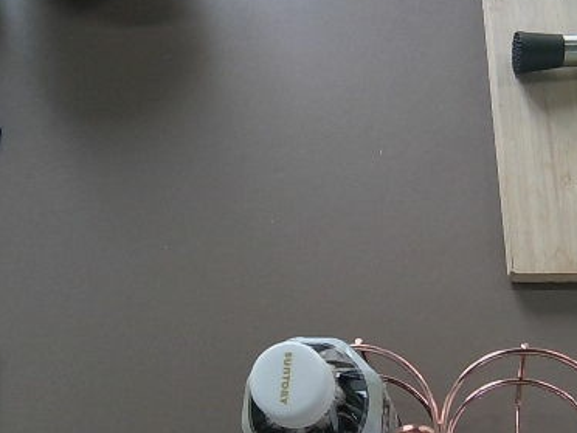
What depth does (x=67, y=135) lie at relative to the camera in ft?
1.992

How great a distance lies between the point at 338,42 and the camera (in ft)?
2.030

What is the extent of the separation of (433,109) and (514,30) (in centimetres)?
9.8

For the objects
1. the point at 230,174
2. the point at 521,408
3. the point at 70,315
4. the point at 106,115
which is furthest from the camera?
the point at 106,115

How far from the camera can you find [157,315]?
0.523 m

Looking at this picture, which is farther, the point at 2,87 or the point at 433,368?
the point at 2,87

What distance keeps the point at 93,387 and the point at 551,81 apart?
0.411 m

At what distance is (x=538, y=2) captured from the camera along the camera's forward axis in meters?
0.601

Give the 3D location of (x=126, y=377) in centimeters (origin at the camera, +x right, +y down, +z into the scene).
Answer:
(-11.1, 11.2, 50.4)

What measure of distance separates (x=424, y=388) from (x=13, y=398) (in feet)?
0.925

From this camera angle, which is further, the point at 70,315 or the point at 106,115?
the point at 106,115

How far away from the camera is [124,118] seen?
1.997ft

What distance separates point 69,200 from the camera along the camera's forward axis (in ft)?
1.894

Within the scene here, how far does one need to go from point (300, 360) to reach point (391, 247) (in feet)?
0.770

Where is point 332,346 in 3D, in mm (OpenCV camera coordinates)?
(20, 58, 321)

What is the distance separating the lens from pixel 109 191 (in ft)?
1.894

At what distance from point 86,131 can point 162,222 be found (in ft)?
0.369

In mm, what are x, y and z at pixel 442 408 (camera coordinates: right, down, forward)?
(101, 126, 461)

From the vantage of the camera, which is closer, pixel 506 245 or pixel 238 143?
pixel 506 245

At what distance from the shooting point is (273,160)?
0.572 metres

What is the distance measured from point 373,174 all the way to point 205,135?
0.140 meters

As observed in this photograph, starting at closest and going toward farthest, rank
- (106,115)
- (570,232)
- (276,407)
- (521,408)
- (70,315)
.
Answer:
1. (276,407)
2. (521,408)
3. (570,232)
4. (70,315)
5. (106,115)

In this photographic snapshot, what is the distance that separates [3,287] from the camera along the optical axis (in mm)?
549
